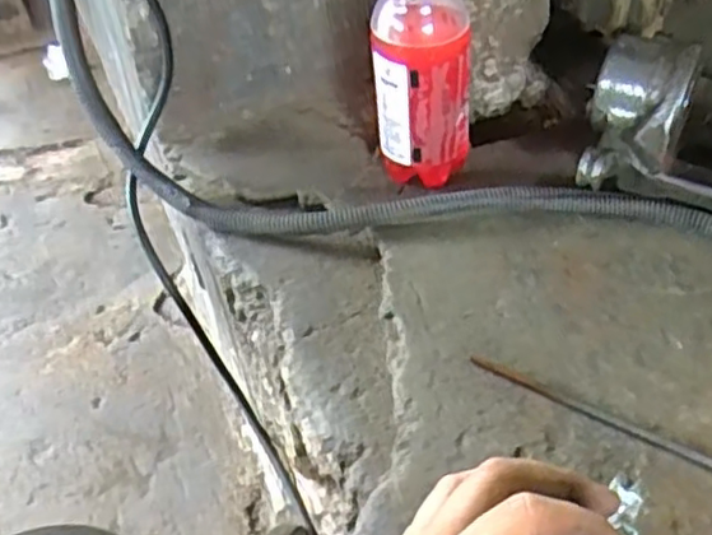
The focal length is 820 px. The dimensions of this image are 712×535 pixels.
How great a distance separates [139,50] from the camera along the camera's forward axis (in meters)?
0.54

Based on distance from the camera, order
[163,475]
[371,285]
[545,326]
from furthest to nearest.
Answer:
[163,475], [371,285], [545,326]

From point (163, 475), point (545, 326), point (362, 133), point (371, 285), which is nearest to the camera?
point (545, 326)

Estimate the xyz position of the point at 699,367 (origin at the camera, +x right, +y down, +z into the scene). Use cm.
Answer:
(17.2, 5.0, 40.3)

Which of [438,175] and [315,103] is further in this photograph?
[315,103]

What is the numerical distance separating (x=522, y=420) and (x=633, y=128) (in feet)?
0.67

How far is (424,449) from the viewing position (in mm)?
380

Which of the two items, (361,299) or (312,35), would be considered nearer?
(361,299)

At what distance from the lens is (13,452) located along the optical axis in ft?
2.20

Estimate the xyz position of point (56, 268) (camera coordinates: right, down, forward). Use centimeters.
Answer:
(-29.6, 0.0, 82.5)

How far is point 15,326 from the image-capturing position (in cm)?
77.9

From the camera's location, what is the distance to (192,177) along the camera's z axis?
1.845 ft

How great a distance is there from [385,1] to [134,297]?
0.45 metres

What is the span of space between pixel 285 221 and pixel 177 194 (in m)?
0.08

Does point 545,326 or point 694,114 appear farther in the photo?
point 694,114

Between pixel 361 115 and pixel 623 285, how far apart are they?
23.2 centimetres

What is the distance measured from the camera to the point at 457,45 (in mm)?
450

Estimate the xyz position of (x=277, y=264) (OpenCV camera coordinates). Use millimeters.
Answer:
(-48, -2, 500)

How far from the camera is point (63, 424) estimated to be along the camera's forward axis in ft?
2.25

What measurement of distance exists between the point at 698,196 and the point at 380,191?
19.3 centimetres

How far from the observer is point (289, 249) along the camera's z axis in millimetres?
510

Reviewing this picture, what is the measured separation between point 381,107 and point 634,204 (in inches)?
6.39

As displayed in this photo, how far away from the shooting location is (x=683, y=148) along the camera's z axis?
0.52 m
